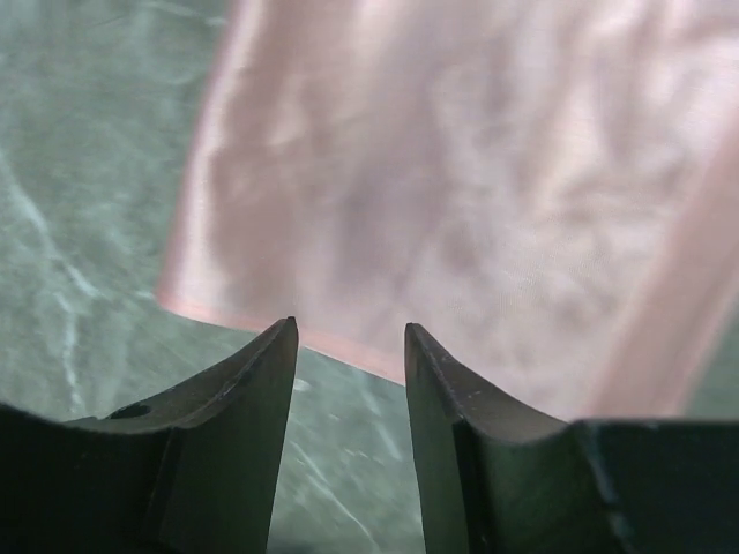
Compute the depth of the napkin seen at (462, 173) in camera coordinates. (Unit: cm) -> Approx. 20.3 cm.
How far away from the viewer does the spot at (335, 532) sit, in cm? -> Approx. 25.3 cm.
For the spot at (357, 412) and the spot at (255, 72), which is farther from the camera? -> The spot at (357, 412).
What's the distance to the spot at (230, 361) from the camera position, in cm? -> Approx. 10.6 cm.
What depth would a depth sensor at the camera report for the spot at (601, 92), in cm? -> Approx. 19.2 cm.
